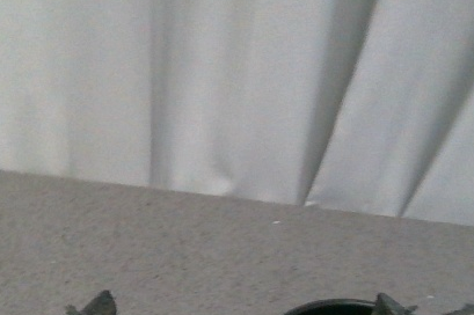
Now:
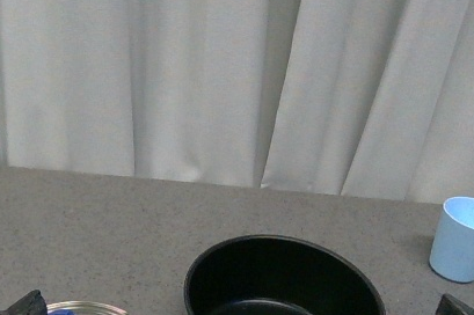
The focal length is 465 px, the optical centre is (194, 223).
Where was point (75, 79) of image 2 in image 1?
[81, 65]
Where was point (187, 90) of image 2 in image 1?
[223, 84]
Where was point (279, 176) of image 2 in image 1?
[330, 193]
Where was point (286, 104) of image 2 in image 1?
[352, 107]
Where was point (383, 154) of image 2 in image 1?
[463, 172]
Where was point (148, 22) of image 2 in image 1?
out of view
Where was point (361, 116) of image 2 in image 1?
[440, 123]
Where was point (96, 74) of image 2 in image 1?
[108, 60]
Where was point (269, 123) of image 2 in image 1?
[324, 128]
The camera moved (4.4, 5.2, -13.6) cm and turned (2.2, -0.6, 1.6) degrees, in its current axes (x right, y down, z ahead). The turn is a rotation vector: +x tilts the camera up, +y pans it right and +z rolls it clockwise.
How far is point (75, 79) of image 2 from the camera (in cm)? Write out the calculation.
Match in image 1: (81, 65)
Lens distortion: small
Without the rotation = (81, 65) rotated by (-2.2, 0.6, -1.6) degrees = (83, 88)
Disparity in y = 88 − 79 = 9 px, too small to triangulate
Estimated depth ≈ 64.3 cm
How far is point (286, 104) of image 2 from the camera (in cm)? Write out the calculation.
Match in image 1: (352, 107)
Lens distortion: small
Without the rotation = (352, 107) rotated by (-2.2, 0.6, -1.6) degrees = (353, 121)
Disparity in x = 353 − 286 = 67 px
Pixels from centre = 353 − 194 = 159 px
Depth = (focal length × move right − pixels from centre × move ahead) / disparity = (465 × 4.4 − 159 × (-13.6)) / 67 = (2046 − (-2162.4)) / 67 = 4208.4 / 67 = 62.8 cm
